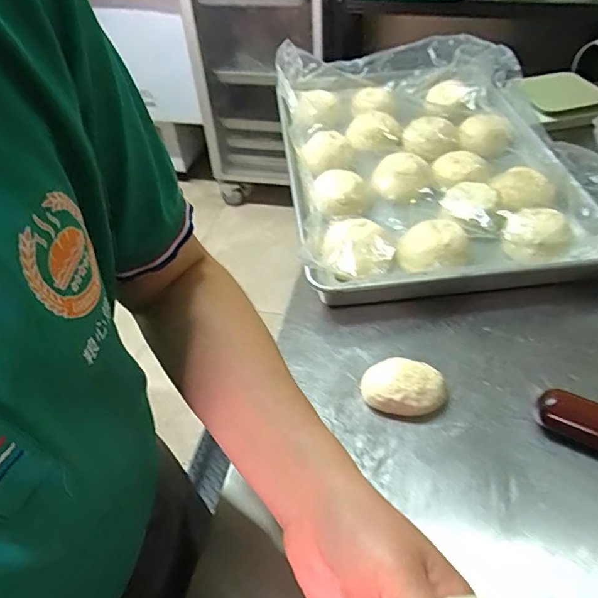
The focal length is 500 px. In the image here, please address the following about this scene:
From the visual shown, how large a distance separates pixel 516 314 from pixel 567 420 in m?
0.166

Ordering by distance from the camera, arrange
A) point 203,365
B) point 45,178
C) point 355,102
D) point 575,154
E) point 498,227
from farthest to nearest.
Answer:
point 355,102 → point 575,154 → point 498,227 → point 203,365 → point 45,178

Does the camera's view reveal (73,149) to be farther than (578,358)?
No

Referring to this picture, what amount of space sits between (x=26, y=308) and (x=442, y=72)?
3.280 ft

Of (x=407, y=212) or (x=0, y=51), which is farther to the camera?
(x=407, y=212)

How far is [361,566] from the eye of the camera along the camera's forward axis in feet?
0.702

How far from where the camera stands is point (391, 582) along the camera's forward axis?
205mm

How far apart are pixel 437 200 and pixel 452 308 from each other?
0.182m

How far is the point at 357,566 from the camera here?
0.215m

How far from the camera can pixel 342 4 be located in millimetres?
1867

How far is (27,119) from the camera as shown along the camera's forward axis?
208 millimetres

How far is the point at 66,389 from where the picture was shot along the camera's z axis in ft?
0.722

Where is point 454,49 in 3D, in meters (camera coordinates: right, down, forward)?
(0.312, -0.496, 1.028)

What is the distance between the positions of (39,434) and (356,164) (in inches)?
26.97

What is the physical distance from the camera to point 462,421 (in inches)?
19.87

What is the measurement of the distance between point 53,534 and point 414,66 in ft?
3.394

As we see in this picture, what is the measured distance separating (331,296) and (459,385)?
0.189m

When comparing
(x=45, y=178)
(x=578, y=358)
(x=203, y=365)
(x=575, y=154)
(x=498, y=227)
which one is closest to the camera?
(x=45, y=178)

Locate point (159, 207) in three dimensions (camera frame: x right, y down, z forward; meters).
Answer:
(-0.086, -0.056, 0.316)

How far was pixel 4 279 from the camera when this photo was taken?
0.189 meters

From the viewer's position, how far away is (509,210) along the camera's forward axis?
2.168 ft

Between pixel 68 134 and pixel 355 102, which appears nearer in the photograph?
pixel 68 134

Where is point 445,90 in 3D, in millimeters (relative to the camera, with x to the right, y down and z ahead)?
(282, -399, 986)
